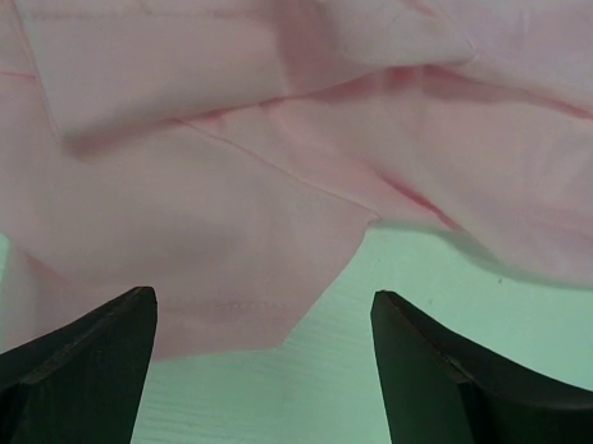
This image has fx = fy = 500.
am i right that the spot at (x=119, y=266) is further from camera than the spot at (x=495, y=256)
no

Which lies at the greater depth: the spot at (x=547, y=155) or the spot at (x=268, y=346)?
My answer is the spot at (x=547, y=155).

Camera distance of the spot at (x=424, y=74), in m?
Roughly 0.210 meters.

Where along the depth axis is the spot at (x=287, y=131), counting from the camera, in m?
The spot at (x=287, y=131) sits about 0.198 meters away.

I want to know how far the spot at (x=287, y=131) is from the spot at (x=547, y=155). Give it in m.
The distance is about 0.128 meters.

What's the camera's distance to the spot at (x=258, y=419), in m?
Roughly 0.225 meters from the viewpoint.

